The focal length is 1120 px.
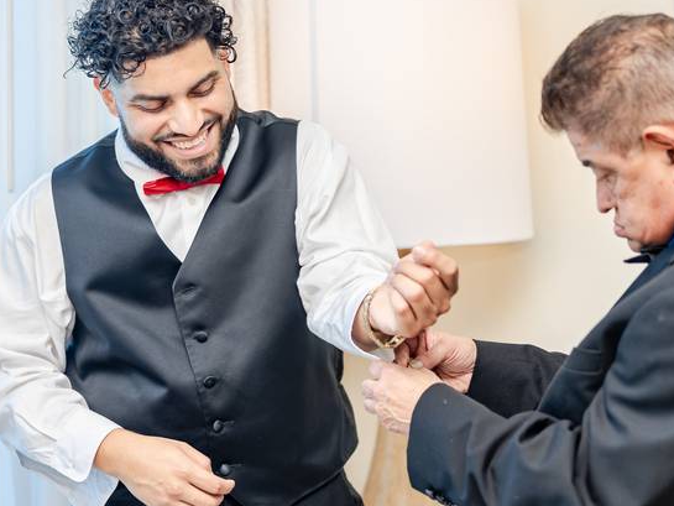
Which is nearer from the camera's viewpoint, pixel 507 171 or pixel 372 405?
pixel 372 405

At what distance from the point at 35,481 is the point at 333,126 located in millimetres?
946

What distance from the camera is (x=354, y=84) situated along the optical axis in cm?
224

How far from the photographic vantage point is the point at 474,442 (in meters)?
1.35

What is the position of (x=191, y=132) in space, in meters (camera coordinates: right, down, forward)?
(-0.23, -0.19, 1.80)

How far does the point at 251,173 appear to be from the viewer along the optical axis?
6.13 feet

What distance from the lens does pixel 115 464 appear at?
1.73m

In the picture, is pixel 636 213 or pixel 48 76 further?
pixel 48 76

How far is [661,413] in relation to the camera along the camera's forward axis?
119cm

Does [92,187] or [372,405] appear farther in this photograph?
[92,187]

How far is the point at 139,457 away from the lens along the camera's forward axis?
1711 millimetres

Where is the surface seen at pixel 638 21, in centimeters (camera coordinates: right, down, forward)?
(34, -26, 127)

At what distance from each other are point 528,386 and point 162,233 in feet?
2.12

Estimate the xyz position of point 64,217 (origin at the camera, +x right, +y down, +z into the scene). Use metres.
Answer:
(-0.45, -0.06, 1.85)

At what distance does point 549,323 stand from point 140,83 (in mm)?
1281

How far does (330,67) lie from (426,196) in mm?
321

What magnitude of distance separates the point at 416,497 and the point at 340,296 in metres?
0.90

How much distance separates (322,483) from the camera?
1.91 meters

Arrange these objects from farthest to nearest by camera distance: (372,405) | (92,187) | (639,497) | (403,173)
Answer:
(403,173) → (92,187) → (372,405) → (639,497)

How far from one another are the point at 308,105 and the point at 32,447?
894 mm

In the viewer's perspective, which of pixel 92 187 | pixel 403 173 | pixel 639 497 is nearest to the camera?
pixel 639 497

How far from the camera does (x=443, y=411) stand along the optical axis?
1.40 meters

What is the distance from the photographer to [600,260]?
102 inches
